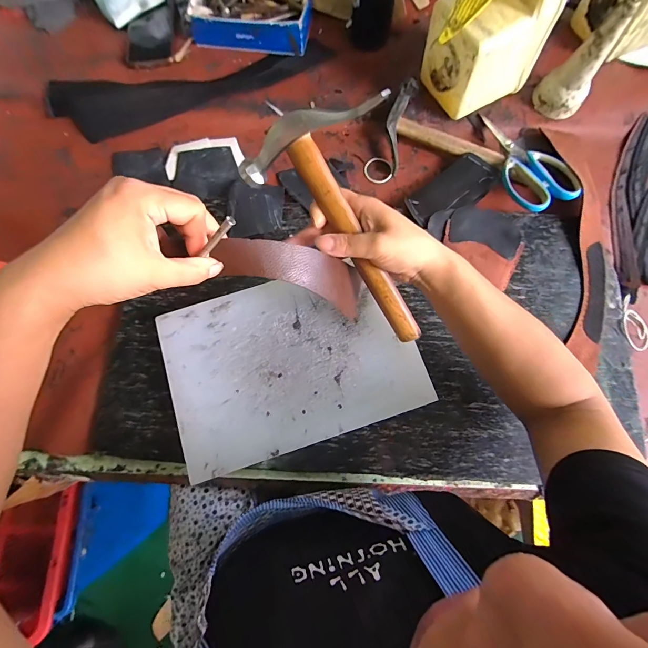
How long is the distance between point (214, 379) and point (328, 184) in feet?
0.829

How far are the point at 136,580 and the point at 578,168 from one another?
1391 millimetres

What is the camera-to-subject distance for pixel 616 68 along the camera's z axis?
54.1 centimetres

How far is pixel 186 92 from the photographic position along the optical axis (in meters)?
0.564

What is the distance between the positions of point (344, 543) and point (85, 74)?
0.759 metres

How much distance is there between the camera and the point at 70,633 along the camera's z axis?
0.971 metres

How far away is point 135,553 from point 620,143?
1.434 m

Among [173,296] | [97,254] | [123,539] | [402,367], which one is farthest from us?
[123,539]

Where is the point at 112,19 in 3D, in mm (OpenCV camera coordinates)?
(-352, -507, 570)

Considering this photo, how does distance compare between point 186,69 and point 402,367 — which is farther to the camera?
point 186,69

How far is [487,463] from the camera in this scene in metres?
0.403

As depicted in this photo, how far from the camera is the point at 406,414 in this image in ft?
1.376

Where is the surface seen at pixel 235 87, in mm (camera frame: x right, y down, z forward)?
(-145, -389, 562)

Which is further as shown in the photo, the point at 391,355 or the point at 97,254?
the point at 391,355

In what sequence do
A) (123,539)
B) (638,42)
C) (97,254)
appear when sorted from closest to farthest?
(97,254) → (638,42) → (123,539)

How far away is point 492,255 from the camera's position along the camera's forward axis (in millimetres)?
463

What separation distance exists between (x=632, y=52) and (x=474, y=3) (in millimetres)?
350

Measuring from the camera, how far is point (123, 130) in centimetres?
54.7

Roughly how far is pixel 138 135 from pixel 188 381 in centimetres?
41.4

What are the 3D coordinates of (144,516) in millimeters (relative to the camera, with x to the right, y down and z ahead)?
(-419, 449, 800)

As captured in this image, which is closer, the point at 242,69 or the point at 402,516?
the point at 402,516

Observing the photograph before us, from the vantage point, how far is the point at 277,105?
0.543m

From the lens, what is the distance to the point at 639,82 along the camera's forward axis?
0.547 meters
